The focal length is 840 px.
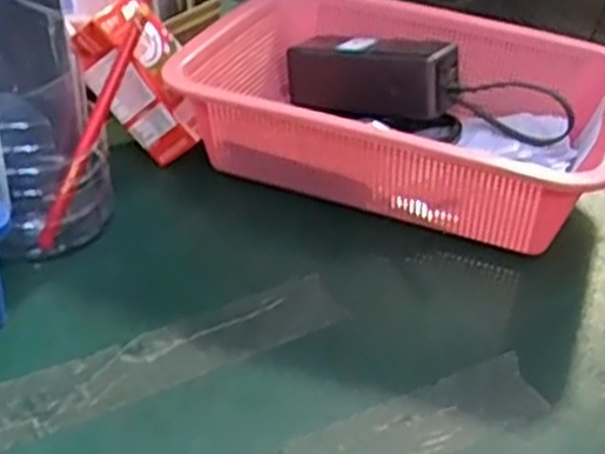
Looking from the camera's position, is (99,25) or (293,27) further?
(293,27)

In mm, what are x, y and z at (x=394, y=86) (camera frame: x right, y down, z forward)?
(66, -102, 604)

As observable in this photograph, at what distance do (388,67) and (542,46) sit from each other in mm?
129

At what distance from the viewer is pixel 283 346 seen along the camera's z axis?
45.9 cm

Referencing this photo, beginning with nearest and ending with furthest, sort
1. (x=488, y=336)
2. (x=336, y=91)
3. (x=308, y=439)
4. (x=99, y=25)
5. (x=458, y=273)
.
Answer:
(x=308, y=439)
(x=488, y=336)
(x=458, y=273)
(x=99, y=25)
(x=336, y=91)

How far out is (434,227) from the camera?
545 millimetres

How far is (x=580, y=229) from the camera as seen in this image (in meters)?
0.540

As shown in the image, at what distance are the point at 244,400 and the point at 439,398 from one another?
101mm

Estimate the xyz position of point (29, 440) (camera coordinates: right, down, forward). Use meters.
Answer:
(-0.127, 0.100, 0.403)

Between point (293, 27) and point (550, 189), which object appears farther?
point (293, 27)

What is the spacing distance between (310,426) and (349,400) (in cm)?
2.8

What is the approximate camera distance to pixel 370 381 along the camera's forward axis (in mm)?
445

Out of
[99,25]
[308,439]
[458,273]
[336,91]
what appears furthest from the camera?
[336,91]

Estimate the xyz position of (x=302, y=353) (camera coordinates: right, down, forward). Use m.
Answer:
(0.000, 0.069, 0.457)

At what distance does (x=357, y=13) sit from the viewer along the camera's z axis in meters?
0.683

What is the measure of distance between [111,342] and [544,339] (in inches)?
9.54

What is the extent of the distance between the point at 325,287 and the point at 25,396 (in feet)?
0.578

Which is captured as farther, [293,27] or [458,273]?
[293,27]

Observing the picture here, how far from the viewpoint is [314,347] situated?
462 mm

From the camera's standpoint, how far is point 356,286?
19.94 inches

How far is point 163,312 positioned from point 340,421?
0.133 m

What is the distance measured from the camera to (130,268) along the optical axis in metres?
0.528

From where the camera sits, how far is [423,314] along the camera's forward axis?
490 millimetres
